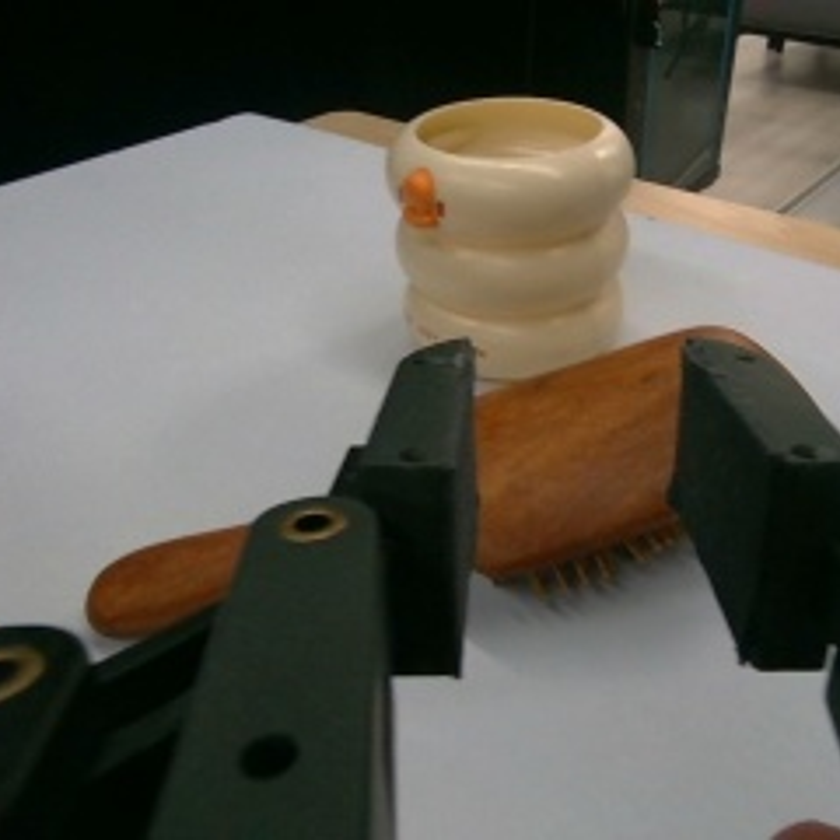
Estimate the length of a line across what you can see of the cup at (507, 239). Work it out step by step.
Physical size ≈ 10.1 cm
Edges: (397, 239), (628, 239)
Size in the image = 628 − 397 = 231 px
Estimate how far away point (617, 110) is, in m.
1.58
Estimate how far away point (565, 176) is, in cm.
29.5
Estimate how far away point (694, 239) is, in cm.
45.9
